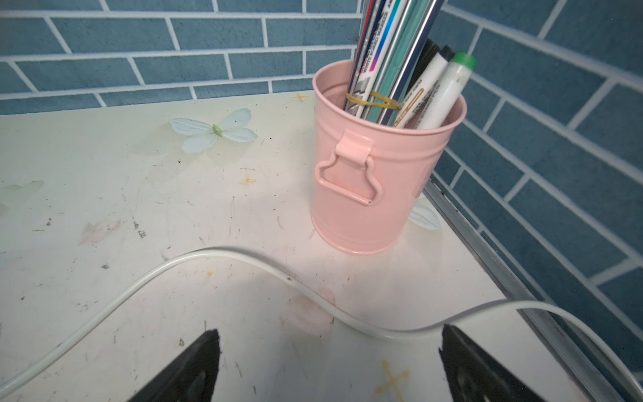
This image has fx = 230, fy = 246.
- fingertip centering move for the pink pencil cup seen at (376, 162): right by 1 in; up by 2 in
